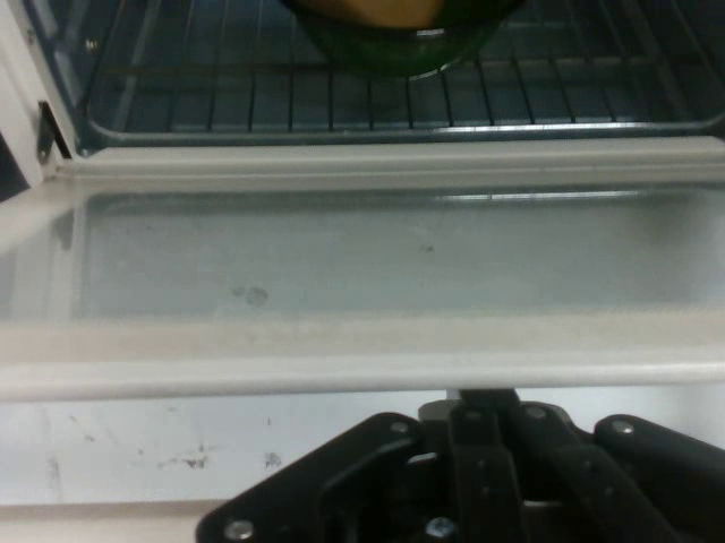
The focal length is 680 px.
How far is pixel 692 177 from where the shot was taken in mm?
371

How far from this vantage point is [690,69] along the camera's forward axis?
0.406 metres

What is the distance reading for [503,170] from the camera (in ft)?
1.213

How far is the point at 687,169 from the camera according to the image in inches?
14.68
